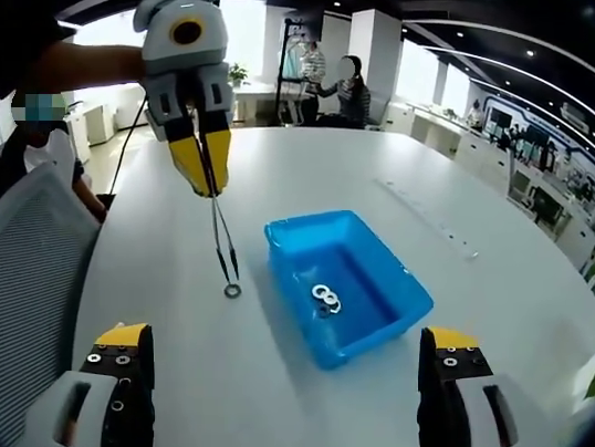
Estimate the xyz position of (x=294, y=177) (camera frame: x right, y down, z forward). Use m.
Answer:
(-0.006, -0.096, 0.483)

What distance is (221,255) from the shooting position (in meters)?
0.285

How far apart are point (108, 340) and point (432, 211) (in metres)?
0.534

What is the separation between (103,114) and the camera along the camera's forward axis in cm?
253.5

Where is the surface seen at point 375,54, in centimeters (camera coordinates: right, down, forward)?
(144.6, -306.0, 327.0)

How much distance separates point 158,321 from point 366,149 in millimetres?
724

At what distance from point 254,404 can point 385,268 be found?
0.642ft

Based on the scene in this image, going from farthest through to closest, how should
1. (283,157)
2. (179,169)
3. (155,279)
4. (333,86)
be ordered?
(333,86) > (283,157) > (155,279) > (179,169)

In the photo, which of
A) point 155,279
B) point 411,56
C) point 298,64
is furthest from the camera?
point 411,56

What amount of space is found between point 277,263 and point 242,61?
3.986 meters

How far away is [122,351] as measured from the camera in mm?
68

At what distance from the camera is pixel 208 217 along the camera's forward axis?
34.5cm

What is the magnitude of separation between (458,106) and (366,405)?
6.418m

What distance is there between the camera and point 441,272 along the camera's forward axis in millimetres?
298

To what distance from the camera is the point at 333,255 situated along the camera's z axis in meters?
0.305

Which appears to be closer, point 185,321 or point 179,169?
point 179,169

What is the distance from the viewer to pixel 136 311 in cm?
19.6

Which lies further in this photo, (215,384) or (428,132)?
(428,132)

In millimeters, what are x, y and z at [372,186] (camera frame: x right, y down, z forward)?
(166, -82, 496)

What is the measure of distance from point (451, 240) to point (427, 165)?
0.440 meters

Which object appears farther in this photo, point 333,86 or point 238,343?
point 333,86

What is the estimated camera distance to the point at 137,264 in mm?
247

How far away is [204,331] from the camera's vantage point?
0.198 m
